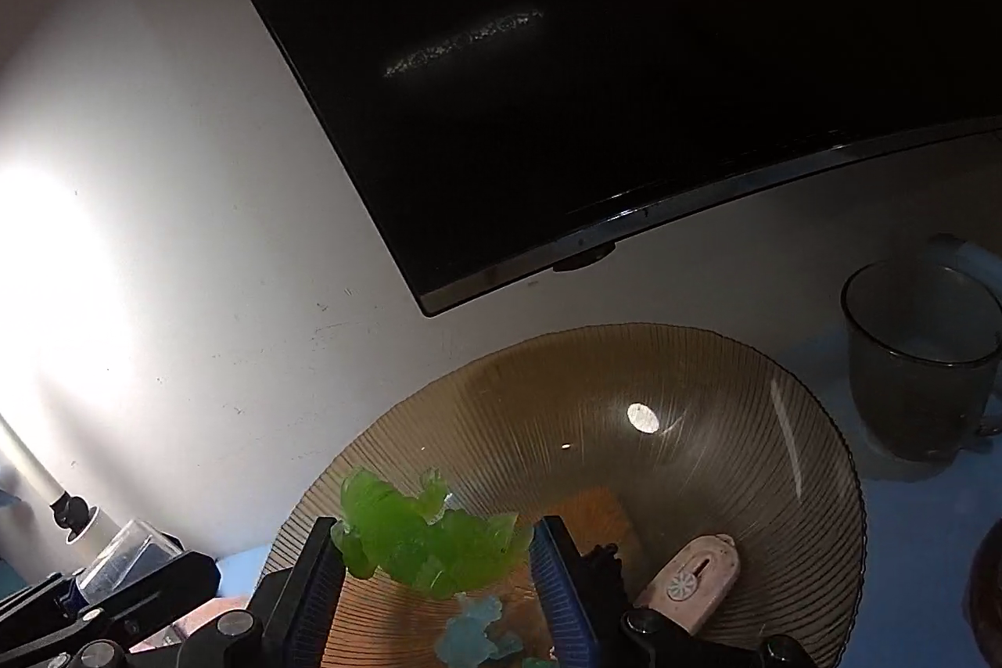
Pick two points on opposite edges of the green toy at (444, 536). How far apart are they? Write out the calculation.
Real size: about 5.0 cm
Opposite edges: (341, 509), (524, 558)
Apparent size = sqrt((524 - 341)^2 + (558 - 509)^2) = 189 px
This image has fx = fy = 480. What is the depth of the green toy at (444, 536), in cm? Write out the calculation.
Depth = focal length * real size / apparent size = 480 * 5.0 / 189 = 12.7 cm
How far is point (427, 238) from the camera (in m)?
0.160
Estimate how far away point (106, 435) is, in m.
0.348
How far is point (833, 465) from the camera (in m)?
0.128
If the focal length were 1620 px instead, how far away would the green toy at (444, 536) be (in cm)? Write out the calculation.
Depth = focal length * real size / apparent size = 1620 * 5.0 / 189 = 42.9 cm
